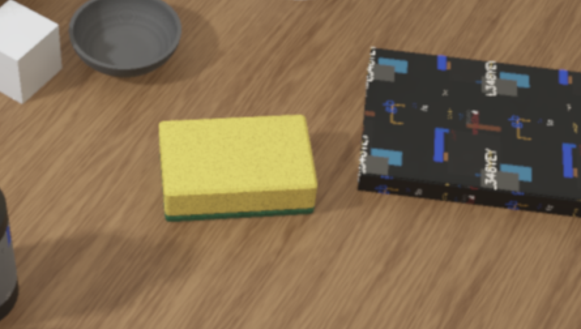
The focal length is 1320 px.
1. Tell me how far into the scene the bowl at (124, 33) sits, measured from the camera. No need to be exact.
96 centimeters.
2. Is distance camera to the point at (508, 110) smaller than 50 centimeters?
No.
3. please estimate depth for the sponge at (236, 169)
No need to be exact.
85 centimeters.
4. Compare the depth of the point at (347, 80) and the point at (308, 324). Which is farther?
The point at (347, 80).
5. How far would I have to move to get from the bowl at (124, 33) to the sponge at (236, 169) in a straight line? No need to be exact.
17 centimeters.
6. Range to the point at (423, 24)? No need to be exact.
100 centimeters.
